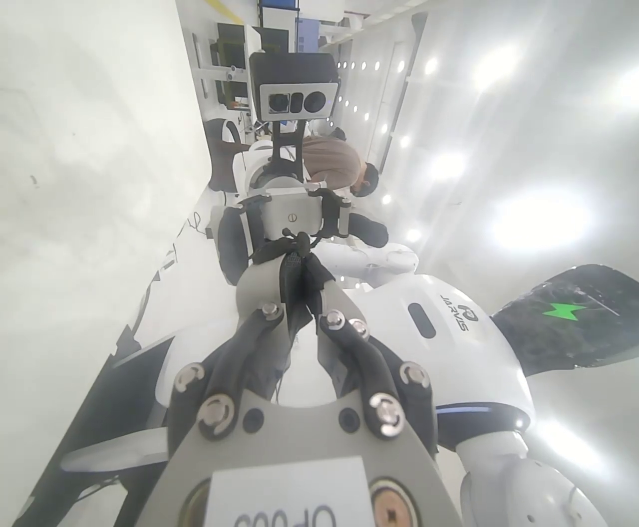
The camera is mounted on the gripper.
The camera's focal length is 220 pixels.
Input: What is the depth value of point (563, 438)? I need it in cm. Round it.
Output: 301 cm
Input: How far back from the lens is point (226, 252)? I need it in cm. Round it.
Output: 16 cm
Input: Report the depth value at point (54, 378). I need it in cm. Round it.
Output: 23 cm
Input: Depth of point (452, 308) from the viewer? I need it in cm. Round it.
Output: 38 cm
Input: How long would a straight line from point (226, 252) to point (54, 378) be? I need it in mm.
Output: 252 mm
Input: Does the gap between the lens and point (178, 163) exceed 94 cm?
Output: no
